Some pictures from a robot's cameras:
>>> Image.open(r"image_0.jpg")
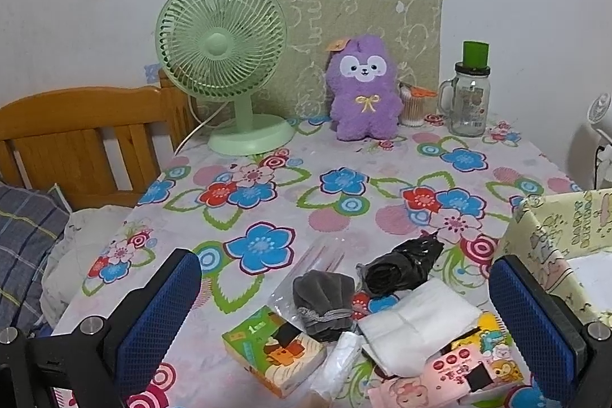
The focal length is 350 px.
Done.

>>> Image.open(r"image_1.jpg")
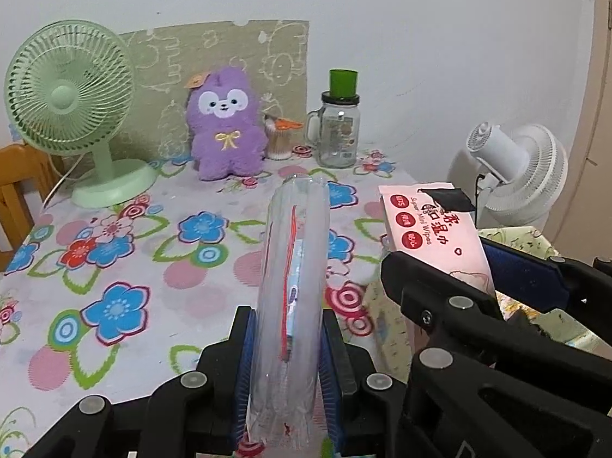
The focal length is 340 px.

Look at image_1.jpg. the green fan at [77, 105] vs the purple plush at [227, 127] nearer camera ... The green fan.
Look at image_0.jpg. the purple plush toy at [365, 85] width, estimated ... 14 cm.
